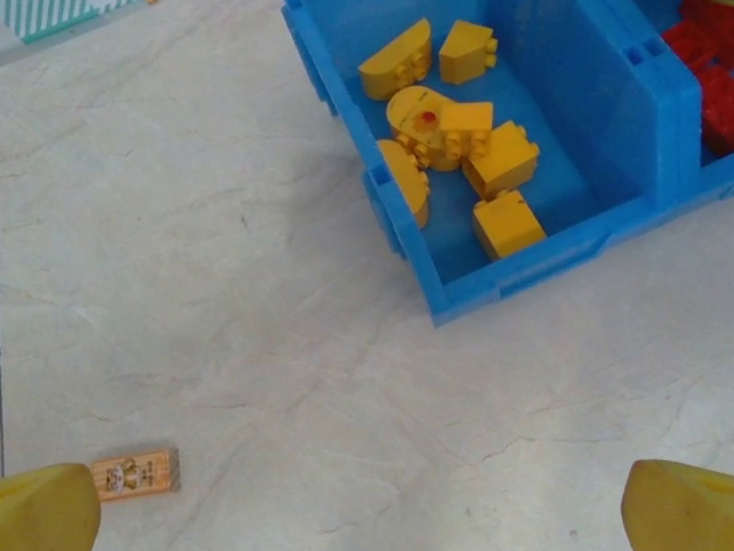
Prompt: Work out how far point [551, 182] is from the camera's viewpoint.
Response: 14.7 inches

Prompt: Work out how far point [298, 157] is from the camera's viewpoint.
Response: 16.5 inches

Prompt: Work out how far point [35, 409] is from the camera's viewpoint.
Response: 15.4 inches

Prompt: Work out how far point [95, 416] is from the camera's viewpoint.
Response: 15.0 inches

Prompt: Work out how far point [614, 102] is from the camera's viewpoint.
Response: 11.7 inches

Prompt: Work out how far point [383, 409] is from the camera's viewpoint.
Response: 13.6 inches

